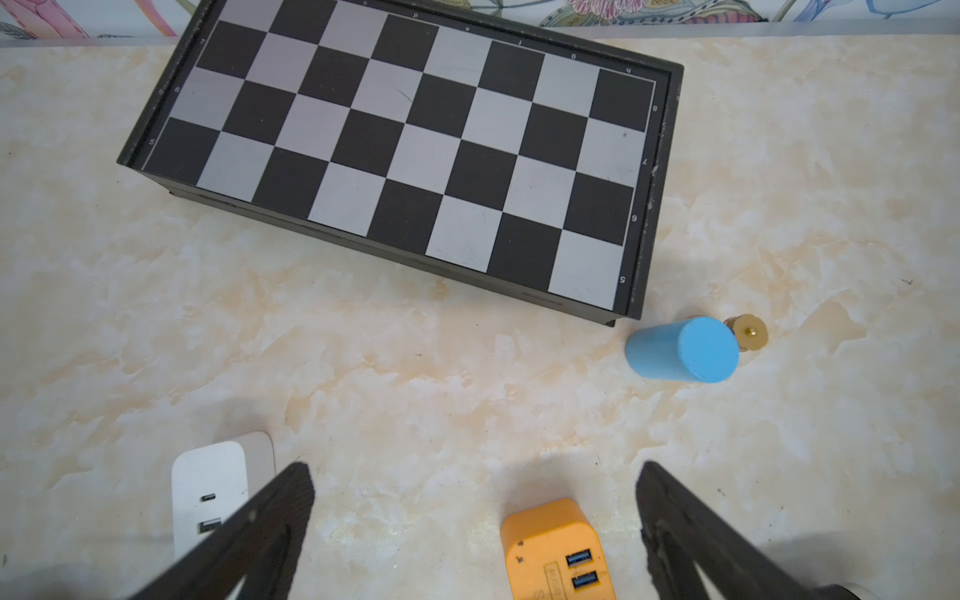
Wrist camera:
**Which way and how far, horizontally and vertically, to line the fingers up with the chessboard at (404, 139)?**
left 4.3 centimeters / up 7.3 centimeters

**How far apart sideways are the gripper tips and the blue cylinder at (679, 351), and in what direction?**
right 9.7 centimeters

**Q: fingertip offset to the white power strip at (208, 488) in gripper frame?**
left 14.1 centimeters / down 7.9 centimeters / forward 5.3 centimeters

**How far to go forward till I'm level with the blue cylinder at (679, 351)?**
about 6.8 centimeters

